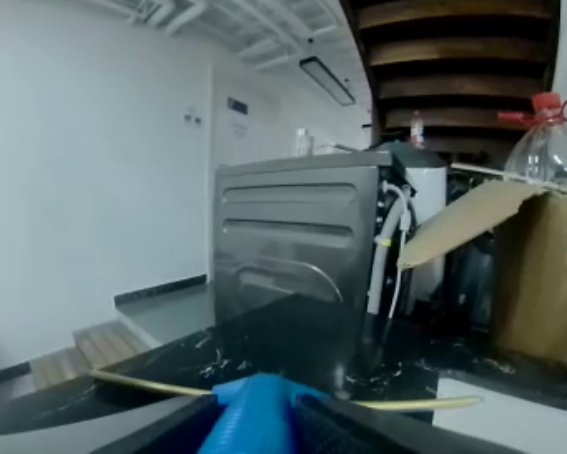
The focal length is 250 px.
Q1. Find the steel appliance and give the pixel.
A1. (295, 240)

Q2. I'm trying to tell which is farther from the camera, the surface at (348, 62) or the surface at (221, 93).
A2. the surface at (348, 62)

